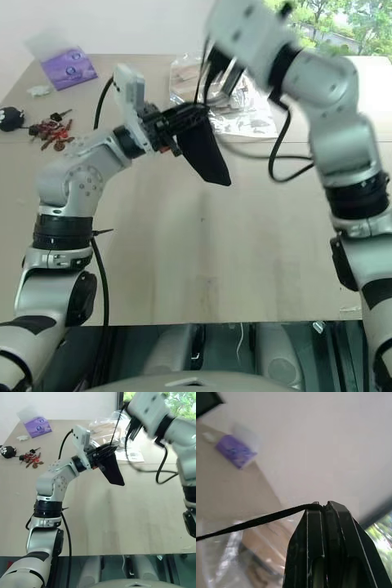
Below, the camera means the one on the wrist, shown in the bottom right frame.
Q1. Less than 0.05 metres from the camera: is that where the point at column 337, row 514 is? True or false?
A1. False.

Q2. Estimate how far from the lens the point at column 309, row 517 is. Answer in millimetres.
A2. I'd say 75 millimetres.

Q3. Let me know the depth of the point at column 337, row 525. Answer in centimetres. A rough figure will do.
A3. 7 centimetres from the camera.

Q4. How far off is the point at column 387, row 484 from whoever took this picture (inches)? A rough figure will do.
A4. About 33 inches.

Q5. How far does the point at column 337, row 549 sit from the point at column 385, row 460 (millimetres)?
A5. Around 874 millimetres.

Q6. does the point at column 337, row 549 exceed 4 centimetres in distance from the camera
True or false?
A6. True.

